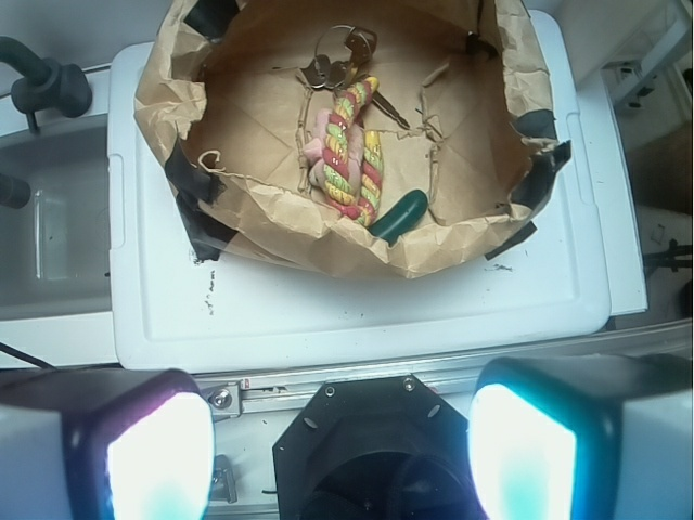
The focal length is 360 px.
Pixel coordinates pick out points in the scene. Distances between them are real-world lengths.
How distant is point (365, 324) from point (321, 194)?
11.0cm

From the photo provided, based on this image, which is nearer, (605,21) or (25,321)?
(605,21)

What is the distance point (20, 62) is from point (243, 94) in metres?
0.181

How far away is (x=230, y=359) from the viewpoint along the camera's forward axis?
0.938ft

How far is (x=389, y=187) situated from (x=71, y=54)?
32.1cm

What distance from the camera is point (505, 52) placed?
20.0 cm

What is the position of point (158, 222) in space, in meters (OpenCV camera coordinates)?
(-0.145, -0.036, 0.299)

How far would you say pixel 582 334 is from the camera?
0.918 feet

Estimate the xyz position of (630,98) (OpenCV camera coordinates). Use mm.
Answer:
(272, -152, 294)

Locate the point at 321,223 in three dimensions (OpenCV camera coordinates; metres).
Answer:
(-0.004, -0.021, 0.184)

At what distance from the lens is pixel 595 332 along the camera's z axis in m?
0.278

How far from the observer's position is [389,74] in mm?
306

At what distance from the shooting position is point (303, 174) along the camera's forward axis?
0.965 feet

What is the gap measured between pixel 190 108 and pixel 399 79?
0.616ft

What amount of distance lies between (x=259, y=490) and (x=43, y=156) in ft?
1.155

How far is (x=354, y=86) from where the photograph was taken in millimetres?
279

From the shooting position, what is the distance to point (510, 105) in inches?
7.88

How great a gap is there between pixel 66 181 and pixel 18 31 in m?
0.137

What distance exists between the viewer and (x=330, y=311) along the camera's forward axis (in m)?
0.287
